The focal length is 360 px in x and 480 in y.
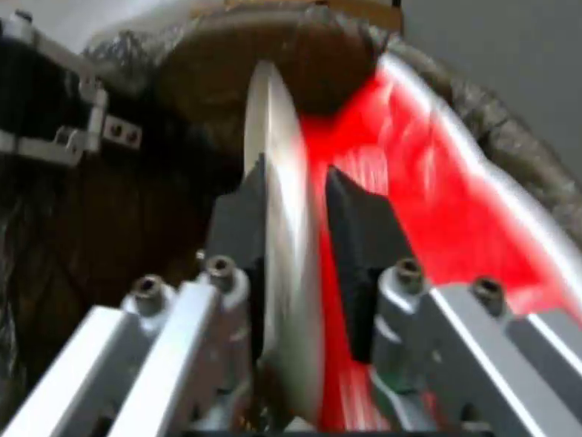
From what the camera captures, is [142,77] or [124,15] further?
[124,15]

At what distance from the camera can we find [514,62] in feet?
2.286

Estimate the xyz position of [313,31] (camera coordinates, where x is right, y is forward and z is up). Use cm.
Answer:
(1.2, 19.6, 7.7)

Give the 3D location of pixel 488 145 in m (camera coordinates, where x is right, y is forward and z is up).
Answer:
(0.090, 0.169, 0.025)

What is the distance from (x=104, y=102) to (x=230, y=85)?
0.067m

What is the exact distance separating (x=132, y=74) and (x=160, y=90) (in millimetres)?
15

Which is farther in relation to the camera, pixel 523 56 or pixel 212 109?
pixel 523 56

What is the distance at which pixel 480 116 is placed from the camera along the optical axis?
0.171 m

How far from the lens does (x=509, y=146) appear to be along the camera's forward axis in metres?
0.165

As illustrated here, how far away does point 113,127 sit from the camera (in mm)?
193

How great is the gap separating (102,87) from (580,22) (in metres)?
0.760

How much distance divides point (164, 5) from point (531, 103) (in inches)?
29.72

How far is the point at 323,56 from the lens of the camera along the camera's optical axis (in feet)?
0.662

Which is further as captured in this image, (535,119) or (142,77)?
(535,119)

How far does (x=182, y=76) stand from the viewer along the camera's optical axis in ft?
0.629

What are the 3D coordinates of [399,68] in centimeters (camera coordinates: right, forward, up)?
(5.5, 18.8, 5.8)

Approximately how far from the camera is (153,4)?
75.2 centimetres

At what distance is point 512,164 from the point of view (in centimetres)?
16.2

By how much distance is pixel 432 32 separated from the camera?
778mm

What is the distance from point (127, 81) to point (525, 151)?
0.191 meters
